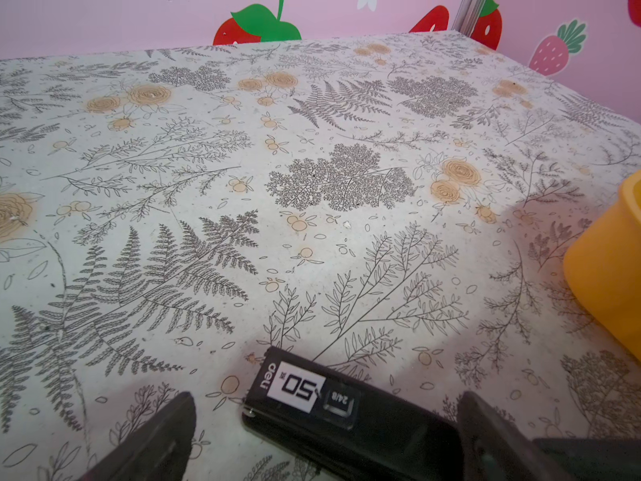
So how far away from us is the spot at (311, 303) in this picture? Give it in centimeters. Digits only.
16.6
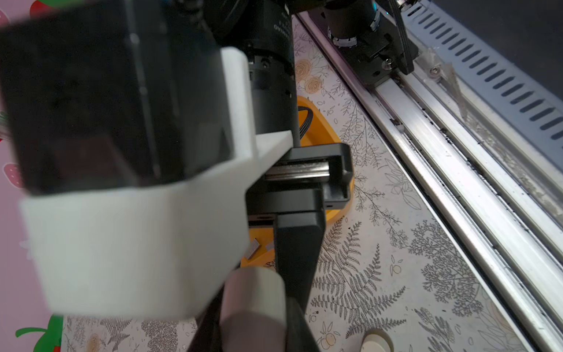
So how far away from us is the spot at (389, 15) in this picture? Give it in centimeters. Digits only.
35.0
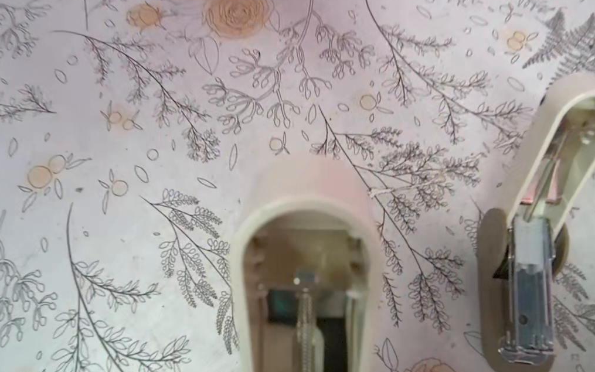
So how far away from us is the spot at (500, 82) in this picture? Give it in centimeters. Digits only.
22.0
